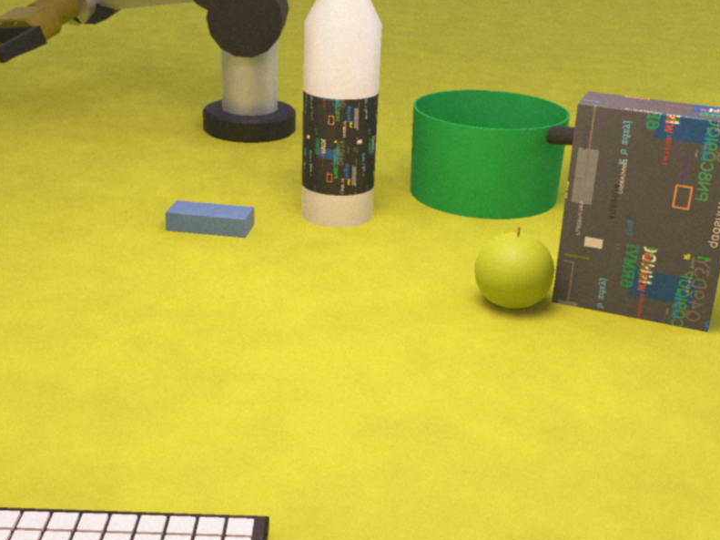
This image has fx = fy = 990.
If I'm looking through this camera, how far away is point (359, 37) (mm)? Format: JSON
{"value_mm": 1090}
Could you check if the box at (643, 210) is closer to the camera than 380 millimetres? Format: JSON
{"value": false}
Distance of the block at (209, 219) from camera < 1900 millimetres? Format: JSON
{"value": true}
